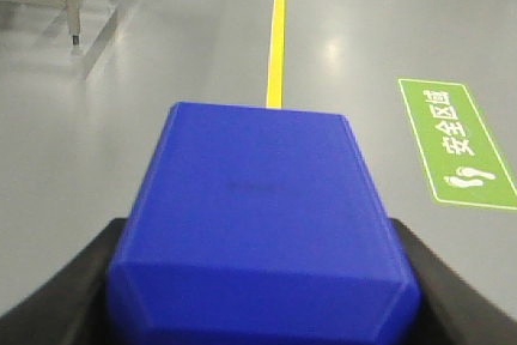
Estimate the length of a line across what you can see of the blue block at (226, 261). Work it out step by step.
Real span: about 4.6 cm
Edge pixels: (111, 261), (407, 261)
Apparent span = 407 - 111 = 296 px
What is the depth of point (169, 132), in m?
0.140
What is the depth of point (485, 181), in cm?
184.0
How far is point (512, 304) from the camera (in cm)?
143.1
